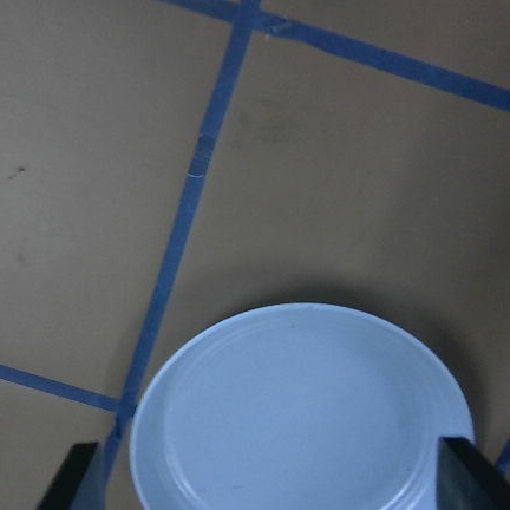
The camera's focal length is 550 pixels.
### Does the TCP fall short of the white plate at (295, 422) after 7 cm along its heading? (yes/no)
yes

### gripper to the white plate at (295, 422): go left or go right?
right

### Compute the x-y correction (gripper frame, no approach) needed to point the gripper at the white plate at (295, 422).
3.0 cm to the right and 6.2 cm down

